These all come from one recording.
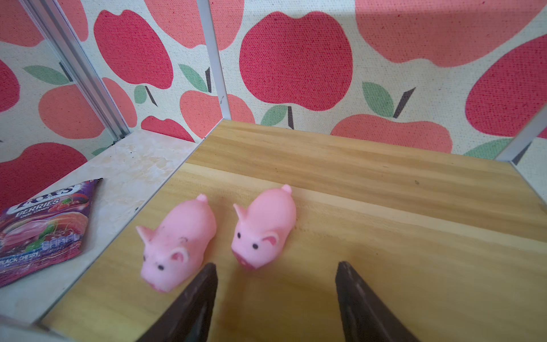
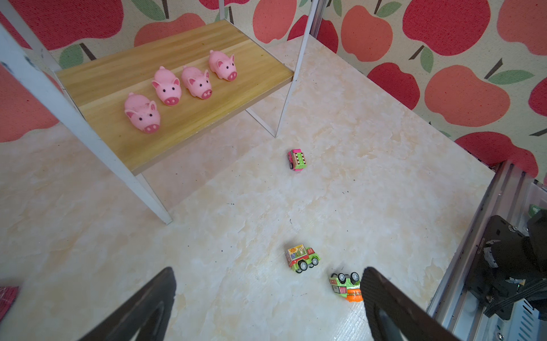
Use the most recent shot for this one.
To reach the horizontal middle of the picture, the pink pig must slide right.
